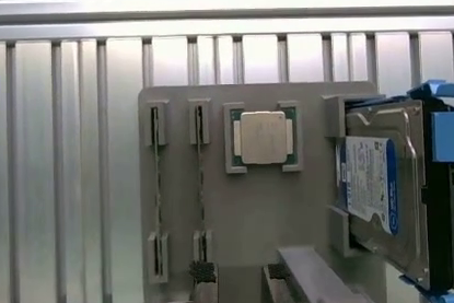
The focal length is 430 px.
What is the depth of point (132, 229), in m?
0.370
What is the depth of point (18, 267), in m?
0.370
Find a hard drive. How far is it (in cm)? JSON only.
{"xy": [400, 191], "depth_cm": 24.9}
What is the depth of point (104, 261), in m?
0.372
